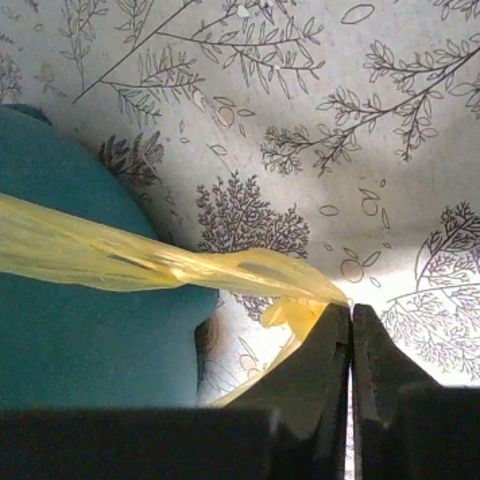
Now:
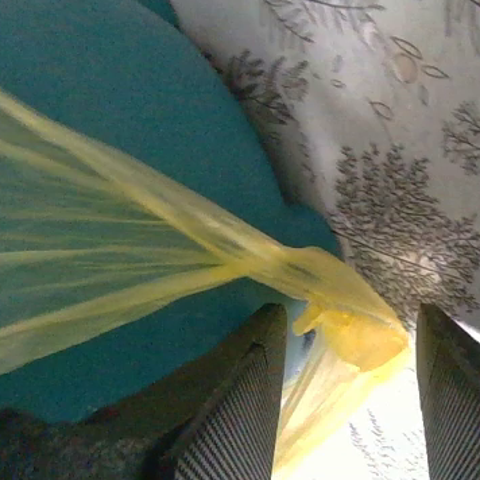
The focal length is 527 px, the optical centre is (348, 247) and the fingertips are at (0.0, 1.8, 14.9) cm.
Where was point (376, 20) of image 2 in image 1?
[201, 89]
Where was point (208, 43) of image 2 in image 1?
[81, 139]
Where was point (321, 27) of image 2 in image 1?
[165, 103]
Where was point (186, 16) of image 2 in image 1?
[60, 123]
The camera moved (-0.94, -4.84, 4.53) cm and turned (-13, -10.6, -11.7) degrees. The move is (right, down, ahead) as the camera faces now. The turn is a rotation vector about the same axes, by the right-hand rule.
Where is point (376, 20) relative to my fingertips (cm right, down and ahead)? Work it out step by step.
Same point in image 1: (201, 89)
Lens distortion: small
Corrected for the turn = (201, 89) rotated by (13, 10.6, 11.7) degrees = (342, -65)
Parallax in y = -65 - 20 = -85 px
Pixels from centre = -65 - 247 = -312 px
Depth = (focal length · move down - pixels from centre · move ahead) / parallax = (527 · (-4.84) - (-312) · 4.53) / (-85) = (-2550.68 - (-1413.36)) / (-85) = -1137.32 / (-85) = 13.4 cm
Right of the camera = (x - centre x) · depth / focal length = (376 - 348) · 13.4 / 527 = 0.7 cm
Down from the camera = (y - centre y) · depth / focal length = (20 - 247) · 13.4 / 527 = -5.8 cm
Offset = (right, down, depth) - fingertips = (0.7, -5.8, 13.4) - (0.0, 1.8, 14.9) = (0.7, -7.6, -1.5) cm
Between the fingers? no
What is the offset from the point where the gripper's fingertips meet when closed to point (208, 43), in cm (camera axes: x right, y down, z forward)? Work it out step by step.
Same point in image 1: (81, 139)
Lens distortion: small
Corrected for the turn = (81, 139) rotated by (13, 10.6, 11.7) degrees = (216, -25)
Parallax in y = -25 - 43 = -68 px
Pixels from centre = -25 - 247 = -272 px
Depth = (focal length · move down - pixels from centre · move ahead) / parallax = (527 · (-4.84) - (-272) · 4.53) / (-68) = (-2550.68 - (-1232.16)) / (-68) = -1318.52 / (-68) = 19.4 cm
Right of the camera = (x - centre x) · depth / focal length = (208 - 348) · 19.4 / 527 = -5.2 cm
Down from the camera = (y - centre y) · depth / focal length = (43 - 247) · 19.4 / 527 = -7.5 cm
Offset = (right, down, depth) - fingertips = (-5.2, -7.5, 19.4) - (0.0, 1.8, 14.9) = (-5.2, -9.3, 4.5) cm
Between the fingers? no
